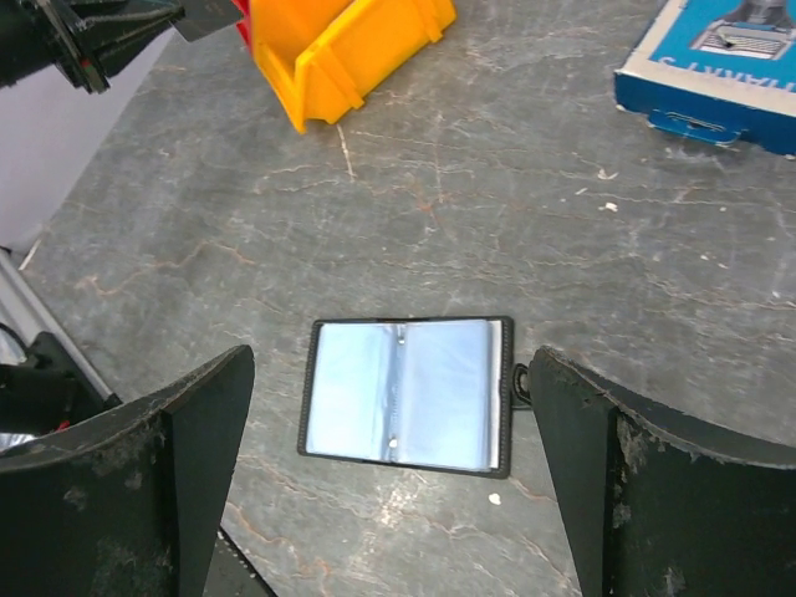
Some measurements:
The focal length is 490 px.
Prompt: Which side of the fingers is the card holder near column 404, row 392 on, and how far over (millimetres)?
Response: right: 9 millimetres

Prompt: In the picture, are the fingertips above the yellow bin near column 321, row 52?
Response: no

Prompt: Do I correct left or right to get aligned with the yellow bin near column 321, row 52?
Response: left

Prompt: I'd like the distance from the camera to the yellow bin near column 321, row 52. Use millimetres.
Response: 379 millimetres

